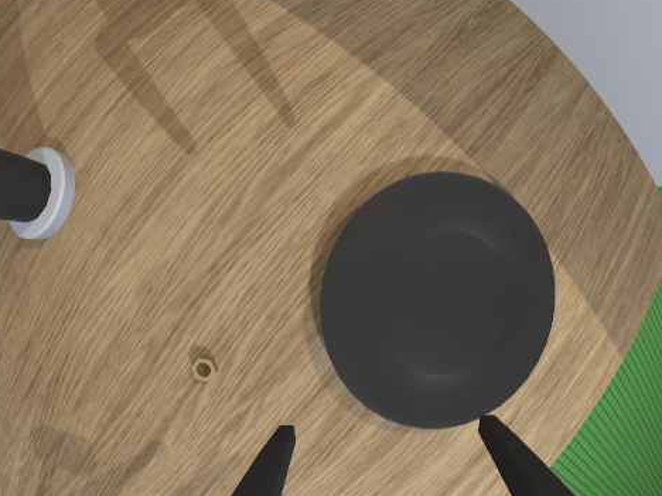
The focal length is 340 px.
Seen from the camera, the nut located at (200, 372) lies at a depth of two hundred fifty-eight millimetres.
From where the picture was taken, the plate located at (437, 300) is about two hundred eighty-one millimetres away.
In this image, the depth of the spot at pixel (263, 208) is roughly two hundred seventy-four millimetres.
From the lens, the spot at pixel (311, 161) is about two hundred eighty millimetres away.
